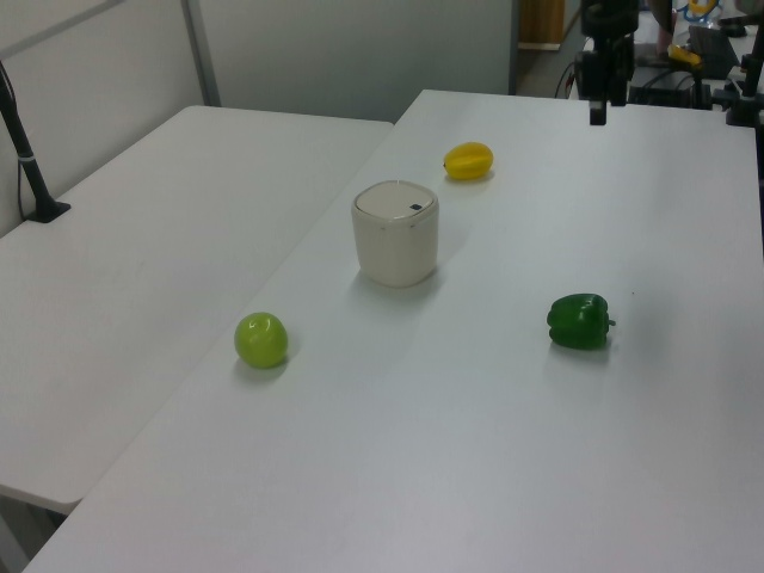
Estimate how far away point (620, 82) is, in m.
1.052
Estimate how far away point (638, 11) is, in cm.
95.4
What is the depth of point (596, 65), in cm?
94.8
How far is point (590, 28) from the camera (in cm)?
96.5
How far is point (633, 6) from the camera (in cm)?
94.2
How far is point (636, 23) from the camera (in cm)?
95.9
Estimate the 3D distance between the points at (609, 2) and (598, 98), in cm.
11.9
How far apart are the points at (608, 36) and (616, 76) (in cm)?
10.9
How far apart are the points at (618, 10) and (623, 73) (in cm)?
11.8
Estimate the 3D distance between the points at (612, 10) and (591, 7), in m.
0.028
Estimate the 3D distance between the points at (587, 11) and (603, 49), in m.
0.053
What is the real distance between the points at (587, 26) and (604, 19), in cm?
2.6
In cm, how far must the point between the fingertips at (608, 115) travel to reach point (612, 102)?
4.3
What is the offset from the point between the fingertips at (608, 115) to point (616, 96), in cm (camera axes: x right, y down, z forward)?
1.9, -3.3, 2.2
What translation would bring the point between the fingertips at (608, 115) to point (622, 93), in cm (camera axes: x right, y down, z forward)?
2.6, -3.5, 1.6
